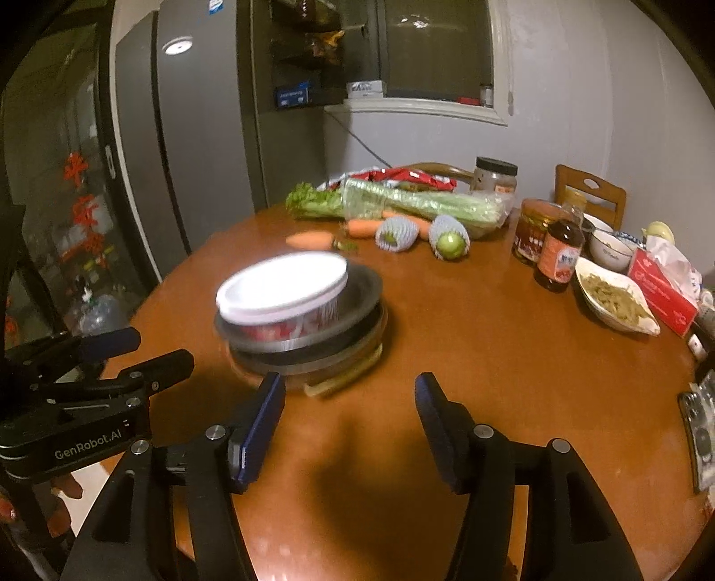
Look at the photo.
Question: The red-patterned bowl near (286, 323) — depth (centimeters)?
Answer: About 17.8cm.

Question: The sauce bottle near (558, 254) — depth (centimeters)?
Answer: About 29.7cm.

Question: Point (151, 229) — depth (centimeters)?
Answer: About 116.3cm.

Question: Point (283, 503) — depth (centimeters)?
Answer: About 15.1cm.

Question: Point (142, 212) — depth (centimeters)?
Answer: About 111.3cm.

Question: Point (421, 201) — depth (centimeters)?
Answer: About 41.4cm.

